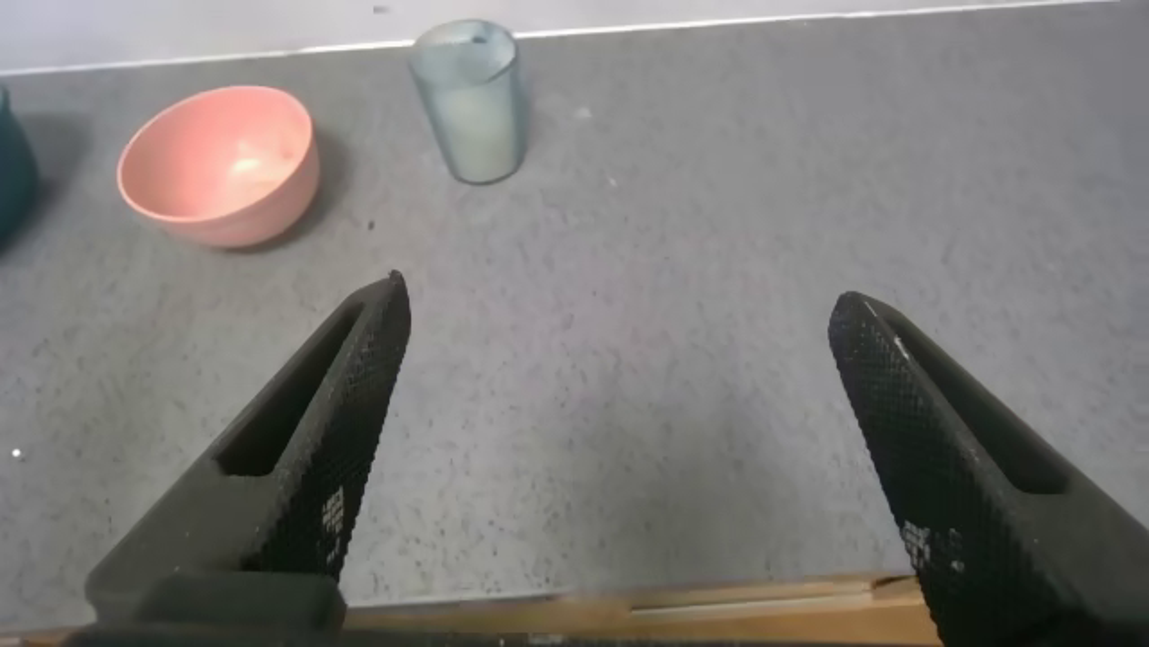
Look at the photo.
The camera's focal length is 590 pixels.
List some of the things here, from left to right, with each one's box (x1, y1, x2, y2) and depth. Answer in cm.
pink bowl: [117, 86, 320, 248]; 50.6 cm
translucent blue cup: [409, 20, 526, 185]; 46.2 cm

